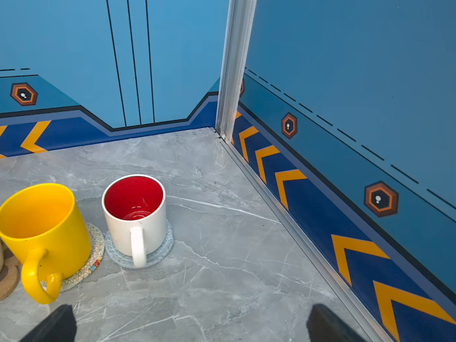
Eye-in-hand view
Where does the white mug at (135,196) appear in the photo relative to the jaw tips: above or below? above
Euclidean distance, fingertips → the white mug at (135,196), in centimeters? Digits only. 27.9
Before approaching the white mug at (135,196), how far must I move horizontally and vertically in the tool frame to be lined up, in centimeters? left: 8.8 and down: 8.8
